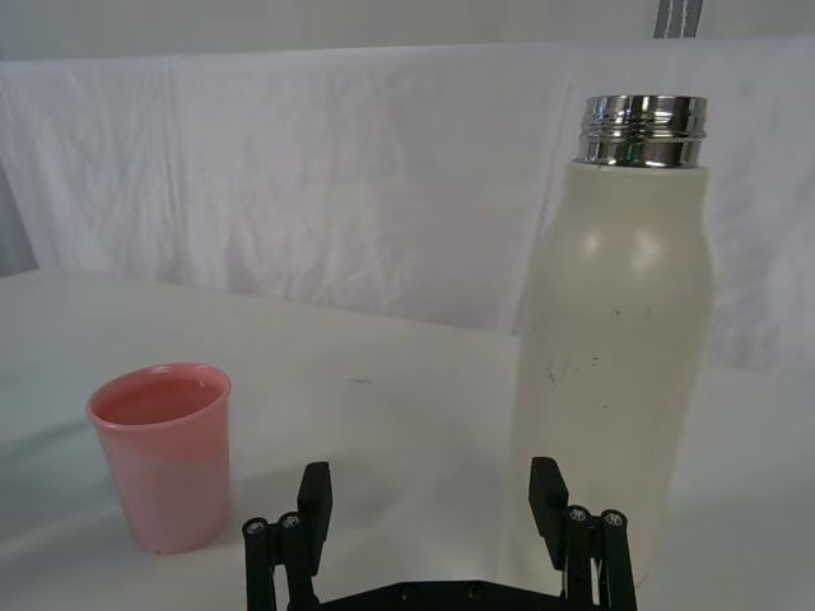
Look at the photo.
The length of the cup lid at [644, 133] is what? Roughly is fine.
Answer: 4 cm.
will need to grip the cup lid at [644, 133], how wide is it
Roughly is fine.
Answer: 2 cm.
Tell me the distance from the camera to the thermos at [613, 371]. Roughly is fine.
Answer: 17 cm.
